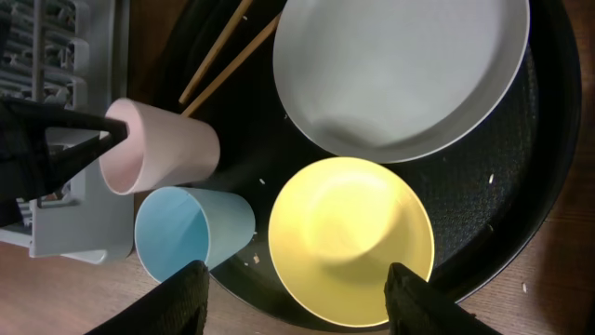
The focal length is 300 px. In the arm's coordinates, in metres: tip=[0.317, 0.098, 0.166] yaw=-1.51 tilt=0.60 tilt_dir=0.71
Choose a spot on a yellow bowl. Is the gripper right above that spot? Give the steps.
Yellow bowl: at (350, 227)
Going straight down, the gripper lands at: (373, 215)
Gap right in the image ~ -0.019 m
Gap up in the image ~ -0.011 m
Image right, in the arm's axes = (cos(yaw), sin(yaw)) = (cos(-1.51), sin(-1.51)) = (0.061, -0.998)
Image up, in the arm's axes = (-sin(yaw), cos(yaw)) = (0.998, 0.061)
Move = gap right * image right + gap up * image up = -0.019 * (0.061, -0.998) + (-0.011) * (0.998, 0.061) = (-0.012, 0.018) m
New position = tip + move = (0.317, 0.098) + (-0.012, 0.018) = (0.305, 0.116) m
Length of the move = sqrt((-0.012)**2 + 0.018**2) = 0.022 m
Lined up (within 0.02 m)? 0.022 >= 0.02, so no
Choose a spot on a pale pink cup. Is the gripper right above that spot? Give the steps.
Pale pink cup: at (165, 156)
Going straight down, the gripper lands at: (373, 215)
Gap right in the image ~ -0.152 m
Gap up in the image ~ 0.047 m
Image right, in the arm's axes = (cos(yaw), sin(yaw)) = (cos(-1.51), sin(-1.51)) = (0.061, -0.998)
Image up, in the arm's axes = (-sin(yaw), cos(yaw)) = (0.998, 0.061)
Move = gap right * image right + gap up * image up = -0.152 * (0.061, -0.998) + 0.047 * (0.998, 0.061) = (0.038, 0.155) m
New position = tip + move = (0.317, 0.098) + (0.038, 0.155) = (0.355, 0.253) m
Length of the move = sqrt(0.038**2 + 0.155**2) = 0.160 m
Lined up (within 0.02 m)? 0.160 >= 0.02, so no
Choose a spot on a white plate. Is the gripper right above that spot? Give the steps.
White plate: at (395, 69)
Going straight down, the gripper lands at: (373, 215)
Gap right in the image ~ 0.018 m
Gap up in the image ~ 0.120 m
Image right, in the arm's axes = (cos(yaw), sin(yaw)) = (cos(-1.51), sin(-1.51)) = (0.061, -0.998)
Image up, in the arm's axes = (-sin(yaw), cos(yaw)) = (0.998, 0.061)
Move = gap right * image right + gap up * image up = 0.018 * (0.061, -0.998) + 0.120 * (0.998, 0.061) = (0.121, -0.011) m
New position = tip + move = (0.317, 0.098) + (0.121, -0.011) = (0.438, 0.087) m
Length of the move = sqrt(0.121**2 + (-0.011)**2) = 0.121 m
Lined up (within 0.02 m)? 0.121 >= 0.02, so no
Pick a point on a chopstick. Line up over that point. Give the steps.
Chopstick: at (271, 26)
Going straight down, the gripper lands at: (373, 215)
Gap right in the image ~ -0.093 m
Gap up in the image ~ 0.176 m
Image right, in the arm's axes = (cos(yaw), sin(yaw)) = (cos(-1.51), sin(-1.51)) = (0.061, -0.998)
Image up, in the arm's axes = (-sin(yaw), cos(yaw)) = (0.998, 0.061)
Move = gap right * image right + gap up * image up = -0.093 * (0.061, -0.998) + 0.176 * (0.998, 0.061) = (0.170, 0.104) m
New position = tip + move = (0.317, 0.098) + (0.170, 0.104) = (0.487, 0.202) m
Length of the move = sqrt(0.170**2 + 0.104**2) = 0.199 m
Lined up before the move (within 0.02 m)? 0.199 >= 0.02, so no
